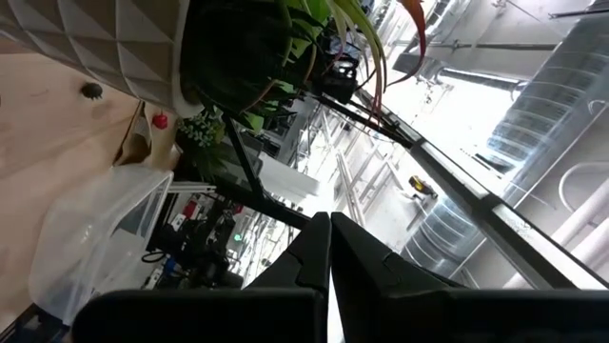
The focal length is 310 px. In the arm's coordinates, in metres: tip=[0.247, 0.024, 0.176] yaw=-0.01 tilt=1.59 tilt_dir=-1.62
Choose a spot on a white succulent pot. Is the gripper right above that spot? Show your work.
White succulent pot: pixel (121, 24)
Going straight down, the gripper lands: left of the picture
Error right in the picture ≈ 0.028 m
Error up in the picture ≈ -0.014 m
Picture right, in the arm's axes = (cos(yaw), sin(yaw)) = (cos(-0.01), sin(-0.01)) = (1.000, -0.010)
Picture up, in the arm's axes = (-sin(yaw), cos(yaw)) = (0.010, 1.000)
Move = error right × picture right + error up × picture up = 0.028 × (1.000, -0.010) + (-0.014) × (0.010, 1.000) = (0.028, -0.014) m
New position = tip + move = (0.247, 0.024) + (0.028, -0.014) = (0.275, 0.010) m
Length of the move = √(0.028² + (-0.014)²) = 0.031 m
Lined up (within 0.02 m)? 0.031 ≥ 0.02, so no
